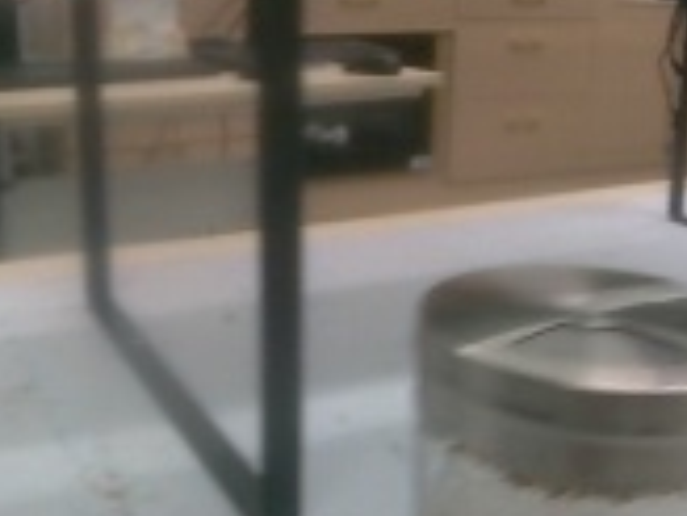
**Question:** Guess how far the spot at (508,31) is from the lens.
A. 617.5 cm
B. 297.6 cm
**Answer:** B

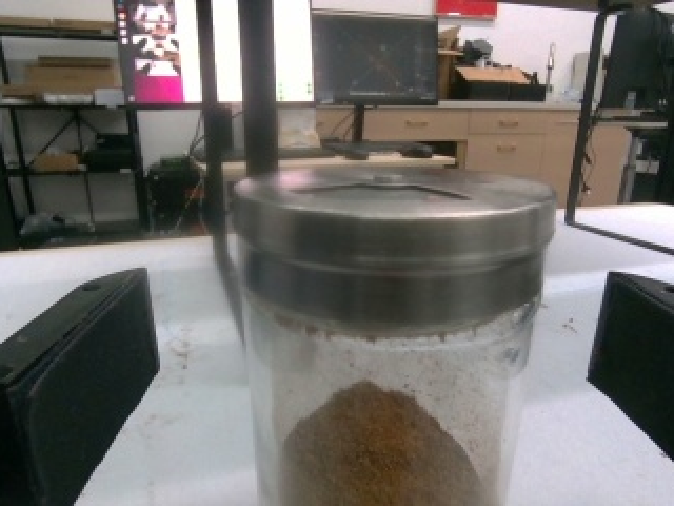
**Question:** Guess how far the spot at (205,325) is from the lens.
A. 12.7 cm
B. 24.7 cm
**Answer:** B

